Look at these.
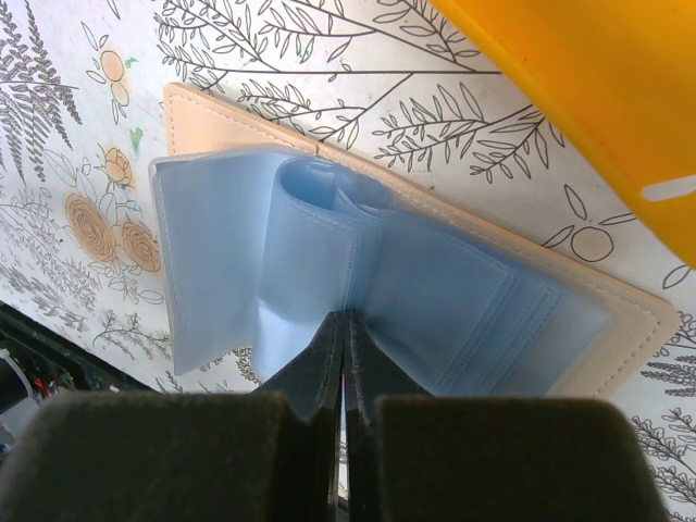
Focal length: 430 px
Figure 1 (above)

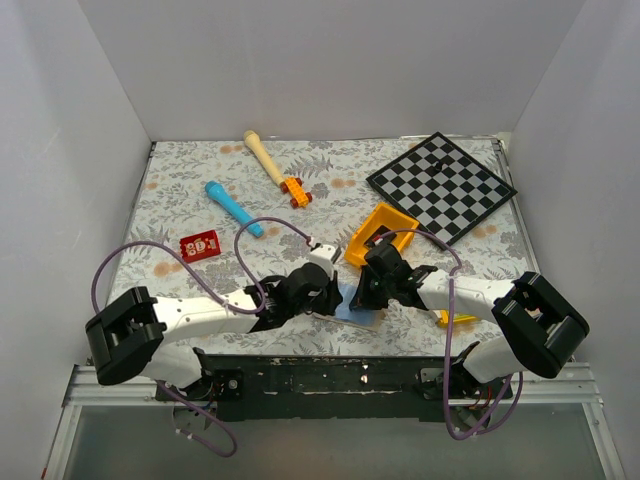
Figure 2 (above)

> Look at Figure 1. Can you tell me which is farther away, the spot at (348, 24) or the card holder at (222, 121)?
The card holder at (222, 121).
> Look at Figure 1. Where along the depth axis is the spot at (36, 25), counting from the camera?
17.0 centimeters.
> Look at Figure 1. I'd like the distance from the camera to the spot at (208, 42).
13.2 centimeters.
